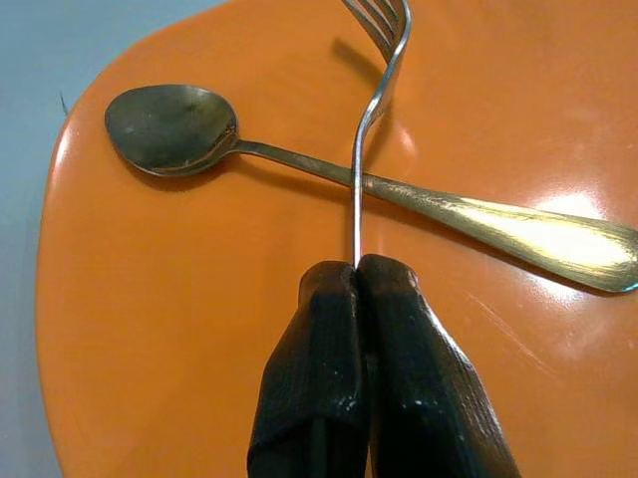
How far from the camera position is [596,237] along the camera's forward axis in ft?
0.371

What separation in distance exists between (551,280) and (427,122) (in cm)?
6.5

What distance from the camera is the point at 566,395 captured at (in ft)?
0.328

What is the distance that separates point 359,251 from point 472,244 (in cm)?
3.3

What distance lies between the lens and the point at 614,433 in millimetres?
95

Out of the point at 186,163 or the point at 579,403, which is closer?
the point at 579,403

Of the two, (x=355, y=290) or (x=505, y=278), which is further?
(x=505, y=278)

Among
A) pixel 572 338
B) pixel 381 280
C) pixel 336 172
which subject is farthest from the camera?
pixel 336 172

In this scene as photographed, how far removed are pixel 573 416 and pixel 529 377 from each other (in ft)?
0.040

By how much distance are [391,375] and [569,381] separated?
0.217 feet

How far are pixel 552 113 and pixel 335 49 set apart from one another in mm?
81

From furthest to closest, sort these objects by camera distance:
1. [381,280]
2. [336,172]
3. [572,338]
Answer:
[336,172], [572,338], [381,280]

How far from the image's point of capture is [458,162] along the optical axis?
5.20 inches

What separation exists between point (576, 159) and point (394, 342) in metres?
0.102

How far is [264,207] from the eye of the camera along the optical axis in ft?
0.428

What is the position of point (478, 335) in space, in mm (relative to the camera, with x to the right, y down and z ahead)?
(41, 25, 109)

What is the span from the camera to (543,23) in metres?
0.156

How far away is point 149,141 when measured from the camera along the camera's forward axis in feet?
0.442

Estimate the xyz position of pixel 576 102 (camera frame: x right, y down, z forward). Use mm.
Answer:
(87, -48, 139)

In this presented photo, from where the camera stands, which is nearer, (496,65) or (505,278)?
(505,278)

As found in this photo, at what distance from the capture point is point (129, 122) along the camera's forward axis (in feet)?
0.450

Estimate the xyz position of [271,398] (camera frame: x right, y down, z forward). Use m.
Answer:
(-0.008, 0.024, 0.063)

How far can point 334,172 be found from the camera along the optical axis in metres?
0.127
